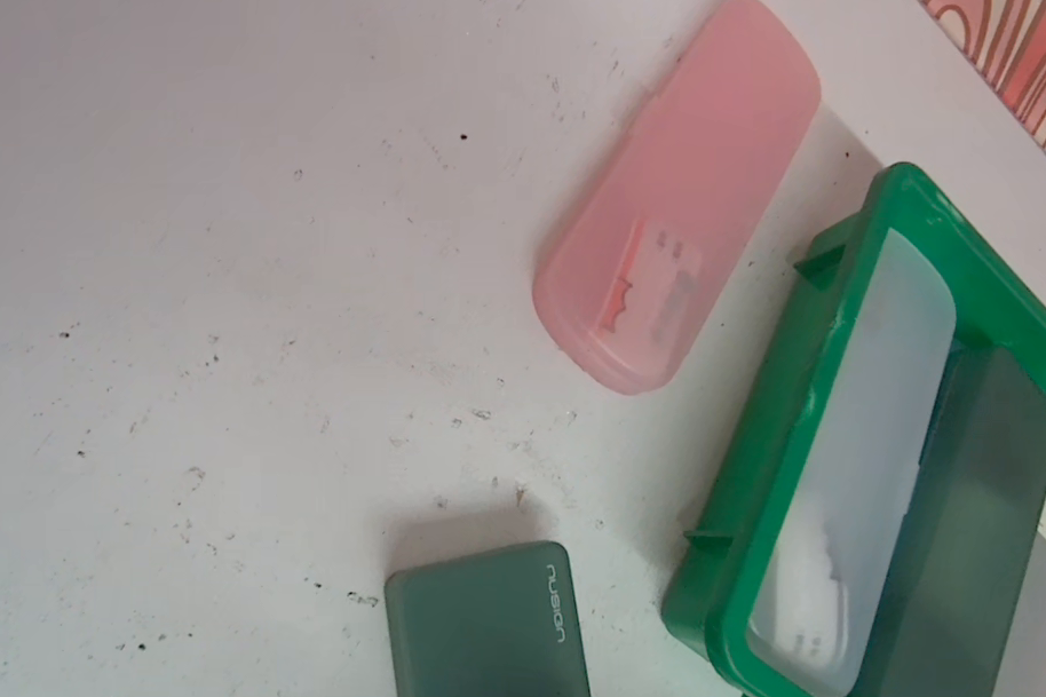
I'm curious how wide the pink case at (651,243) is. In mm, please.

78 millimetres

